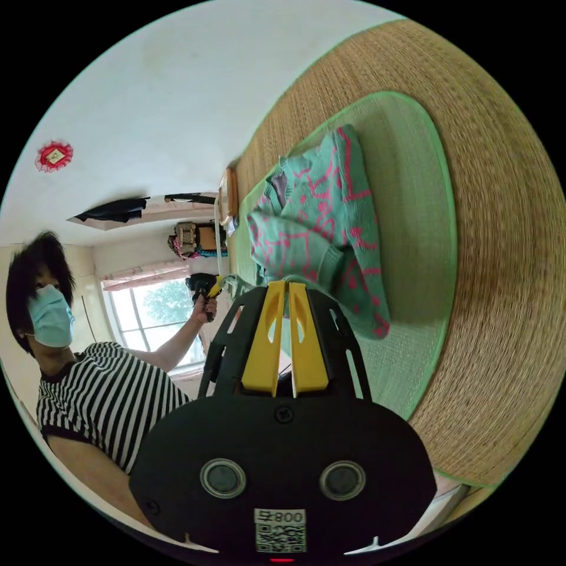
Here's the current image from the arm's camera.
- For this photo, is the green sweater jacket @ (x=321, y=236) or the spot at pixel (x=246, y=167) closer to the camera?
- the green sweater jacket @ (x=321, y=236)
